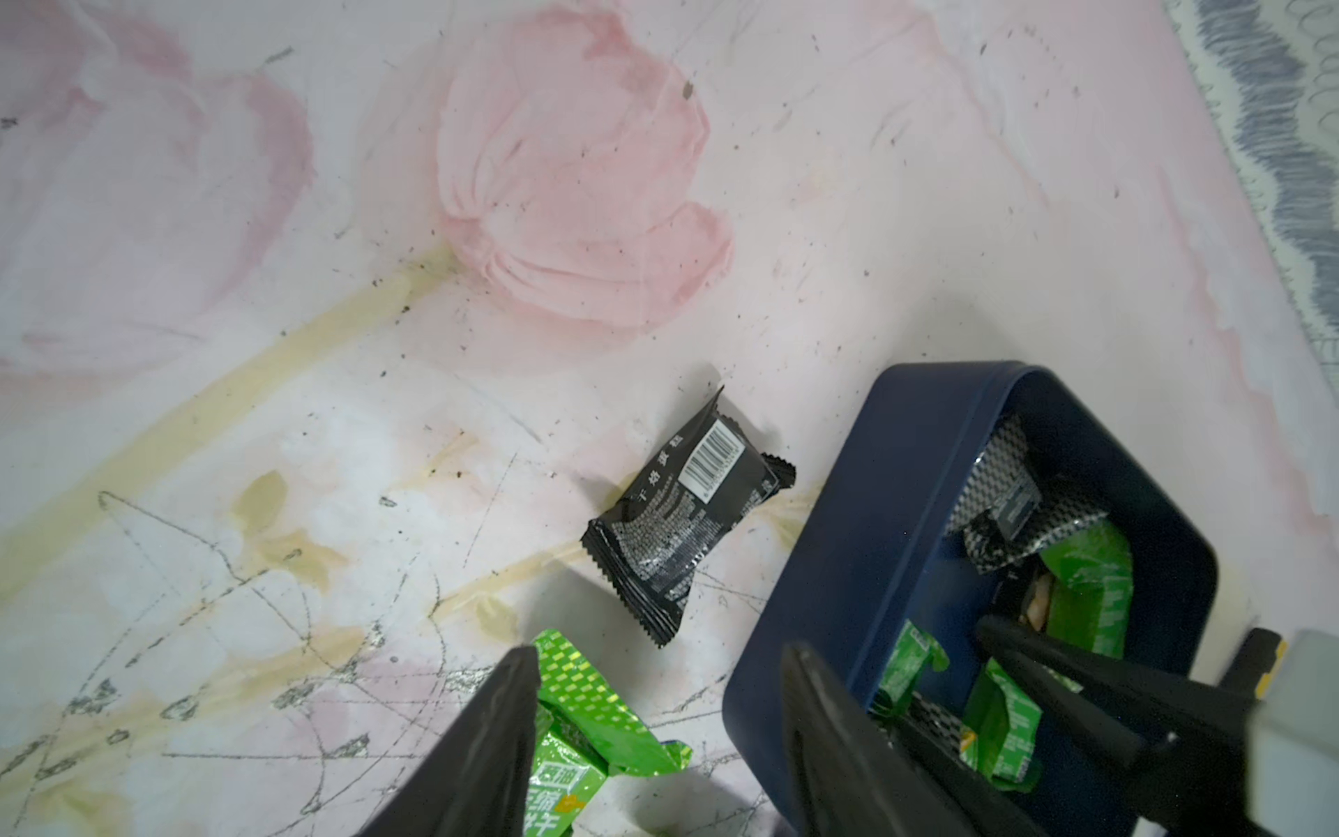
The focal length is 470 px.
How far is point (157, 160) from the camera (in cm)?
13.1
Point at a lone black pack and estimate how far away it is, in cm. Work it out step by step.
Pixel: (688, 499)
Opposite edges: (617, 594), (756, 450)
Apparent size = sqrt((756 - 617)^2 + (594 - 450)^2) = 200 px
Physical size: about 7.0 cm
Depth = focal length * physical size / apparent size = 470 * 7.0 / 200 = 16.4 cm
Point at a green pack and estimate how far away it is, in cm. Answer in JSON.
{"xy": [579, 725], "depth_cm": 16.0}
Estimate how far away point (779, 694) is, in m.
0.18
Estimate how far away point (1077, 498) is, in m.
0.23
